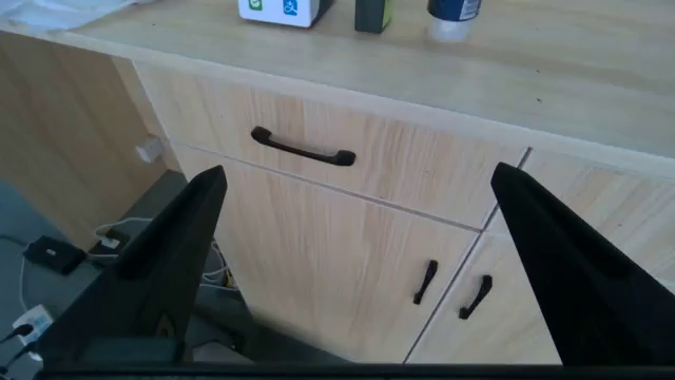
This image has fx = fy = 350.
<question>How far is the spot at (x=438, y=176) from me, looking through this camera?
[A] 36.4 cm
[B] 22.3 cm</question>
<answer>[A] 36.4 cm</answer>
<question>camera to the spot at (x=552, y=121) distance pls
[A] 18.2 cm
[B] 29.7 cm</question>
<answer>[B] 29.7 cm</answer>
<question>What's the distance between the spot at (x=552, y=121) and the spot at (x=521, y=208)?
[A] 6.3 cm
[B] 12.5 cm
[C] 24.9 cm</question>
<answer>[C] 24.9 cm</answer>
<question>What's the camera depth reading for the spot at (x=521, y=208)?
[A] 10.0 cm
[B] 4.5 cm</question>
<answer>[A] 10.0 cm</answer>
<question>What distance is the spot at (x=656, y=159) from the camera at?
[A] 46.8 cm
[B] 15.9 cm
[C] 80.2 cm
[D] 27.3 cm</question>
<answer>[D] 27.3 cm</answer>
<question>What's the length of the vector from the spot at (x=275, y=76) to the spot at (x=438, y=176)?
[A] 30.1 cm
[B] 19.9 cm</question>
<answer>[B] 19.9 cm</answer>
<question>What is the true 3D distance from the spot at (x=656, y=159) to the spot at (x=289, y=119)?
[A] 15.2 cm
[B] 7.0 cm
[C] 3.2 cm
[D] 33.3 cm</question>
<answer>[D] 33.3 cm</answer>
